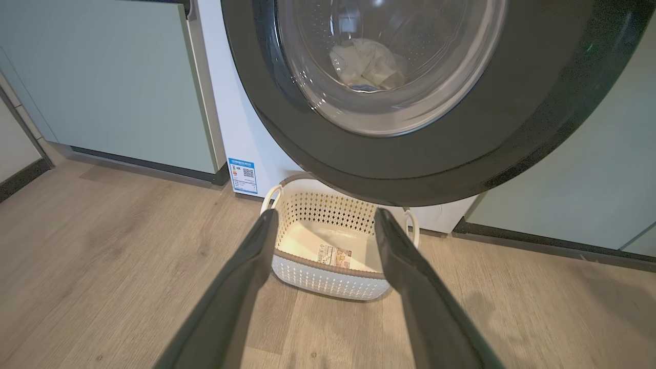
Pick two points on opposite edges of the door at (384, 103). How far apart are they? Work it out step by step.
Actual size ≈ 44.5 cm
Edges: (250, 103), (599, 103)
Apparent size = 599 - 250 = 349 px
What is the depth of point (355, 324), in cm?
48.0
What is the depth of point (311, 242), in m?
0.611
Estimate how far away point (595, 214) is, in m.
0.522
